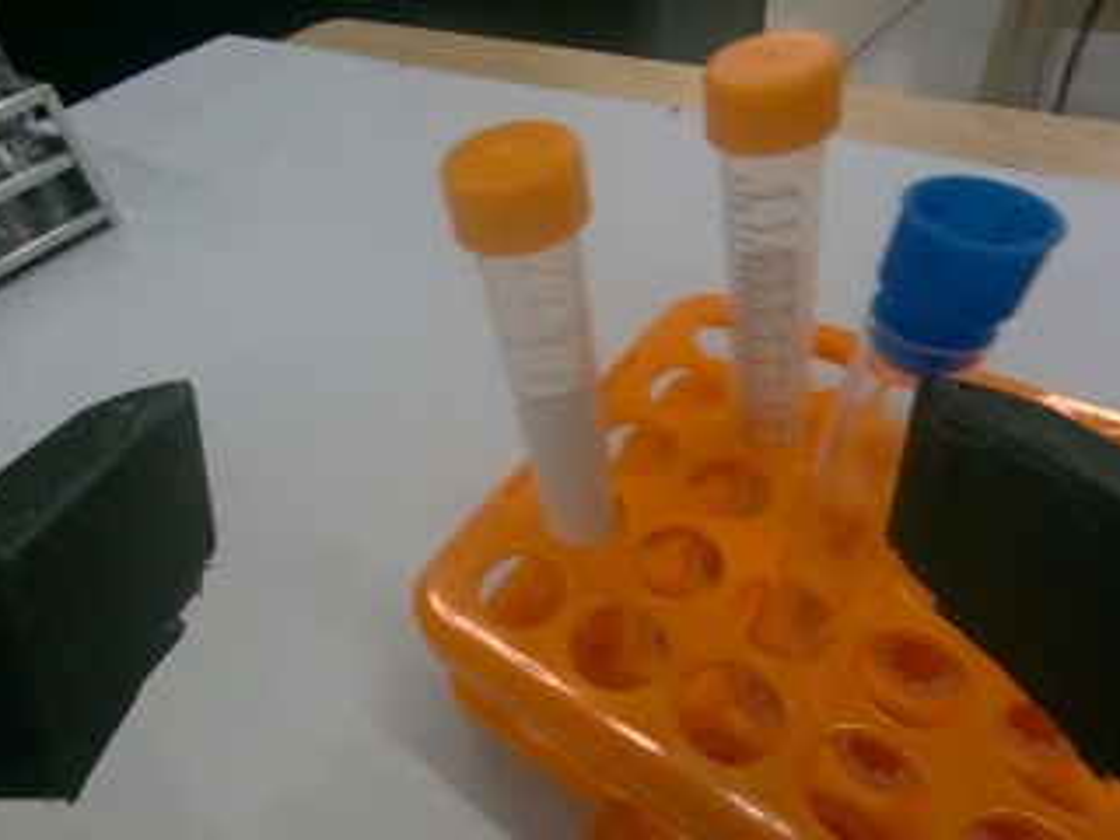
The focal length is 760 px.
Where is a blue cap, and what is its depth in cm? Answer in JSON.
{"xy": [978, 232], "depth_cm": 8.4}
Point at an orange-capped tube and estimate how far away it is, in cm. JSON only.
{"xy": [516, 183], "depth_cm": 10.2}
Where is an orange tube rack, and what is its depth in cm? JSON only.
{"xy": [876, 743], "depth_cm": 12.2}
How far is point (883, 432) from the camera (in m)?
0.10
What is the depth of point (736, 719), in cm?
13.1
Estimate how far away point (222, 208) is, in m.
0.39
